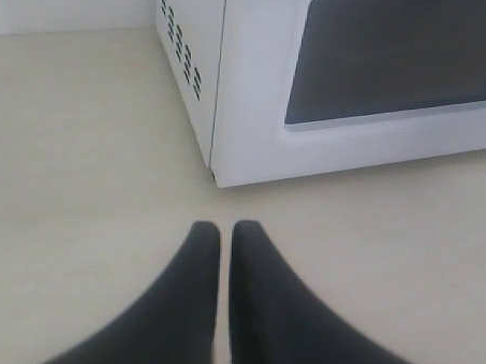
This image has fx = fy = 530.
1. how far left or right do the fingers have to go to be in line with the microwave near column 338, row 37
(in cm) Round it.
8 right
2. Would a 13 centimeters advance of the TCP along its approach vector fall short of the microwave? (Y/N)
Y.
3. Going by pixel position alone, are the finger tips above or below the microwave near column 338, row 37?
Below.
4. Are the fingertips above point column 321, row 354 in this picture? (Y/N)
Y.
